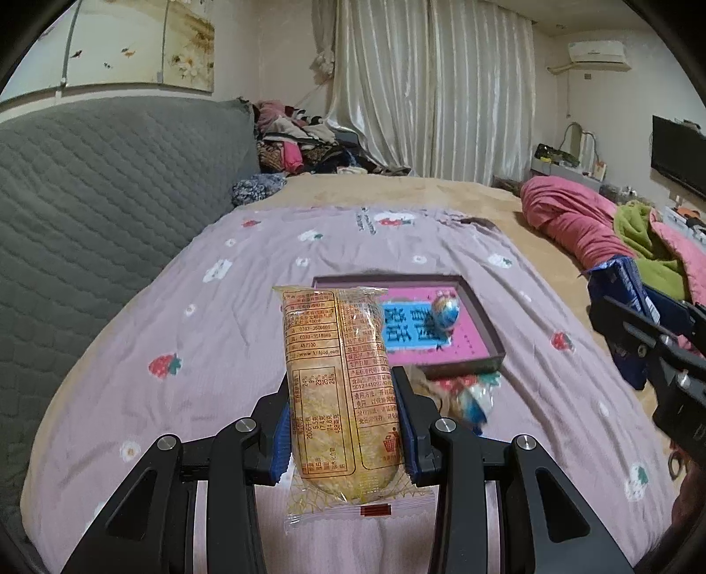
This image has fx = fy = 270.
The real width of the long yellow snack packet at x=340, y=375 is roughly 3.8 centimeters.
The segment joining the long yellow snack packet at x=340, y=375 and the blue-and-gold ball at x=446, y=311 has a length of 35.4 centimeters.
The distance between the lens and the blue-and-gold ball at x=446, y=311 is 41.2 centimeters.
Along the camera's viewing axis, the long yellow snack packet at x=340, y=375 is 9.6 centimeters out.
